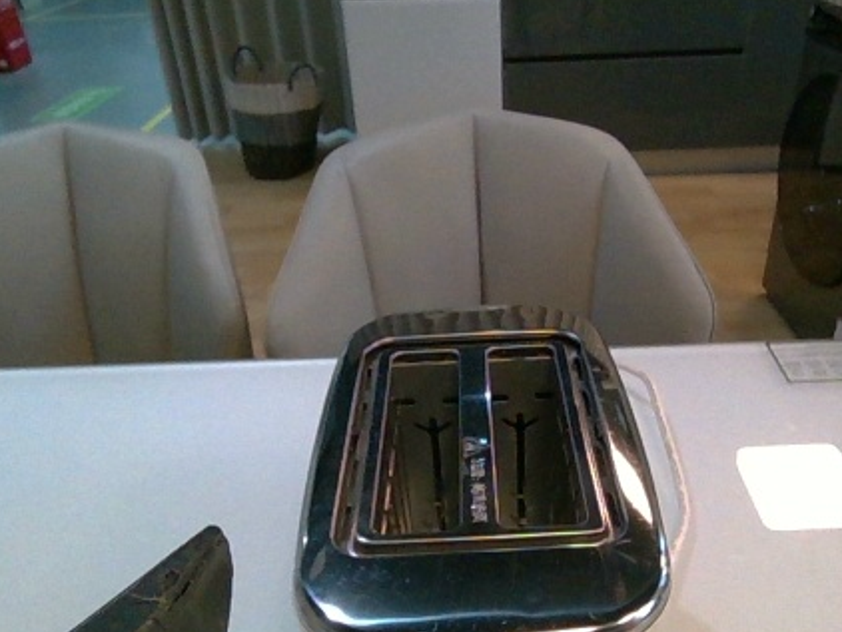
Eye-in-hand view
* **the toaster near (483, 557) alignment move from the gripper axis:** The gripper should go 1 centimetre left and 14 centimetres down.
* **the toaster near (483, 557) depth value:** 31 centimetres.
